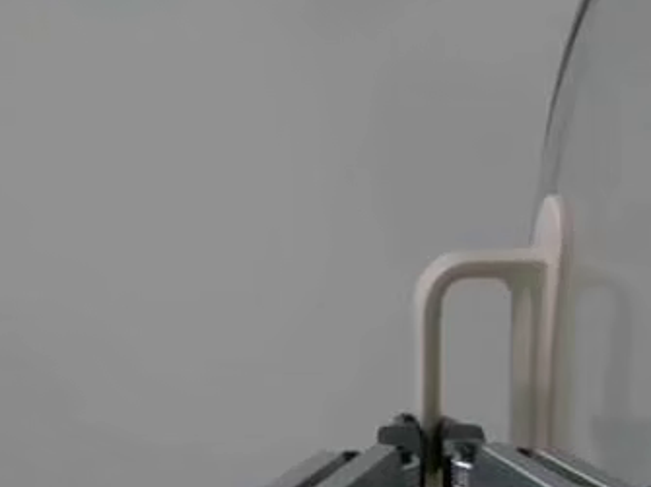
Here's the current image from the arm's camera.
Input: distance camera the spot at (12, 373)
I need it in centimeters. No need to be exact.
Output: 62 cm
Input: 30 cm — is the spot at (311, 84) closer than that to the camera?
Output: no
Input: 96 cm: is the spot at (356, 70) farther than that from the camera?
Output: no
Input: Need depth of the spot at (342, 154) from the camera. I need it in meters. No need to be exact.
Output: 0.56 m
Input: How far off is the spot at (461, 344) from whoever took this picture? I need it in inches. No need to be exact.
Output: 22 in
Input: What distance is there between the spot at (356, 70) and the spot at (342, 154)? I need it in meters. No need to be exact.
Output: 0.07 m
